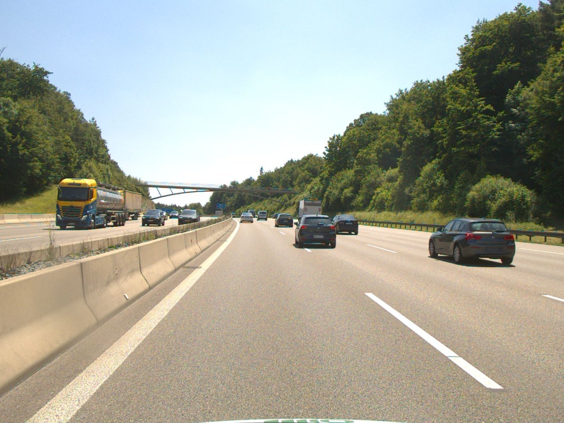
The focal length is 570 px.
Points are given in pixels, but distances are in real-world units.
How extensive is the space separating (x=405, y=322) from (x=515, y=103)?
216 feet

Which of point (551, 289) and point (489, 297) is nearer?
point (489, 297)

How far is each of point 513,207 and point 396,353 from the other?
51.3m

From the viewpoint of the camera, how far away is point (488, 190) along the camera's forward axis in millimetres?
57614

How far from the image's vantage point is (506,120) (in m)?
68.0

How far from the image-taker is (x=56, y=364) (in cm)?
559

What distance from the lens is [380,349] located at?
6.47 meters

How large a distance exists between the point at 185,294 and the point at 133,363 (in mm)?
4802

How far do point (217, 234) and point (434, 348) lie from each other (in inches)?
1022

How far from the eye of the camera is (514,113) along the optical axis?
2566 inches

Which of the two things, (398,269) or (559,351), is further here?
(398,269)

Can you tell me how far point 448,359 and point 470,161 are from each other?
65.7 m

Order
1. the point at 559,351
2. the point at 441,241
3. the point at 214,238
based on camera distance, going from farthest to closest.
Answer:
the point at 214,238, the point at 441,241, the point at 559,351

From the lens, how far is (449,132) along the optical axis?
239 ft

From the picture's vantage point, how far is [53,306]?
6.22 m

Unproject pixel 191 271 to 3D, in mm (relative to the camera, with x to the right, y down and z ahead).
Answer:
(-2326, 1460, 14561)

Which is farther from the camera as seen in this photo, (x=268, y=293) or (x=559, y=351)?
(x=268, y=293)

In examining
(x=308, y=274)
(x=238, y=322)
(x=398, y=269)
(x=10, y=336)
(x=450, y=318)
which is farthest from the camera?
(x=398, y=269)

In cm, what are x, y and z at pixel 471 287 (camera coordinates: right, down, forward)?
(409, 155, 1230)

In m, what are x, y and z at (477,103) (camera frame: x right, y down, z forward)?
(23.56, -12.39, 68.52)

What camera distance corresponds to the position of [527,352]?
639 centimetres

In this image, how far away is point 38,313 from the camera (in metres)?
5.78

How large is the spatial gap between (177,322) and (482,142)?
6564 cm
